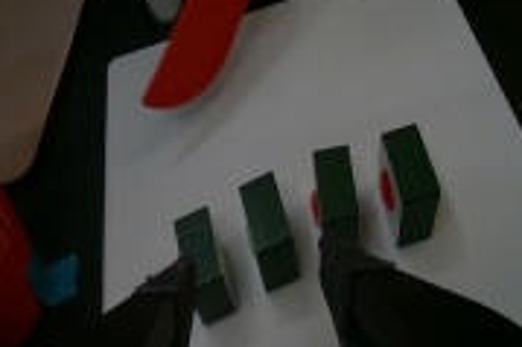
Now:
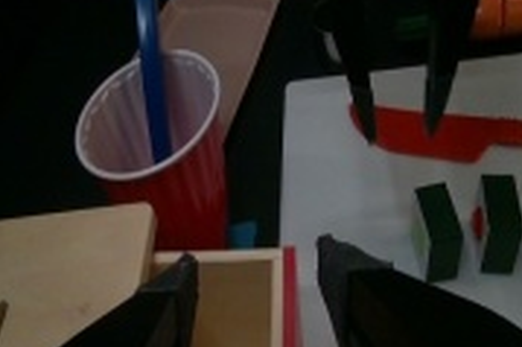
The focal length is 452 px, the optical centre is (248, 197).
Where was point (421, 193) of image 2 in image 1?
[245, 192]
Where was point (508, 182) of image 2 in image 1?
[342, 154]
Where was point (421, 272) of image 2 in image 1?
[261, 278]
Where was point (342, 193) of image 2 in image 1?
[172, 195]
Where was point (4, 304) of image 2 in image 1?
out of view
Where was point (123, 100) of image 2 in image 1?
out of view
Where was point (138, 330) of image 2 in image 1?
on the gripper
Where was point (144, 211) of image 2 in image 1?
out of view
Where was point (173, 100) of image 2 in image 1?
out of view
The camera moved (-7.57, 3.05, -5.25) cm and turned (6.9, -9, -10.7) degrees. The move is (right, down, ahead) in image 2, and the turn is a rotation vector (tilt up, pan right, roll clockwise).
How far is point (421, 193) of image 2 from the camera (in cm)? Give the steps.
Match in image 1: (245, 192)
Lens distortion: small
Without the rotation = (245, 192) rotated by (-6.9, 9, 10.7) degrees = (312, 253)
Parallax in x = 312 - 421 = -109 px
Pixels from centre = 312 - 248 = 64 px
Depth = (focal length * move right - pixels from centre * move ahead) / parallax = (452 * (-7.57) - 64 * (-5.25)) / (-109) = (-3421.64 - (-336)) / (-109) = -3085.64 / (-109) = 28.3 cm
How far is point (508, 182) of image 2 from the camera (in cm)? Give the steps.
Match in image 1: (342, 154)
Lens distortion: small, but non-square pixels can throw off triangulation
Estimated depth ≈ 27.2 cm
